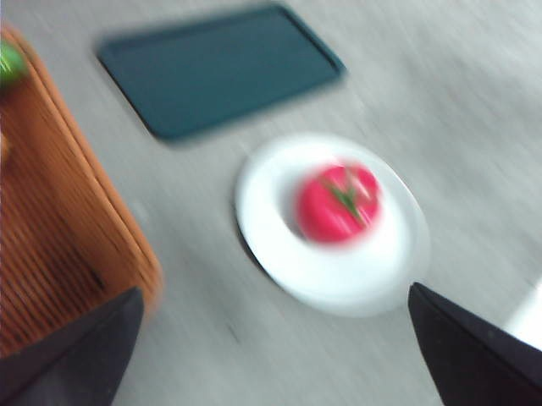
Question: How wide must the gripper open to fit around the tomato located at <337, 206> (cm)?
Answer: 7.1

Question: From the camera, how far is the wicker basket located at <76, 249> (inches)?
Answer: 11.7

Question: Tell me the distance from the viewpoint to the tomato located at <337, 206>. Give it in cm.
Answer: 32.0

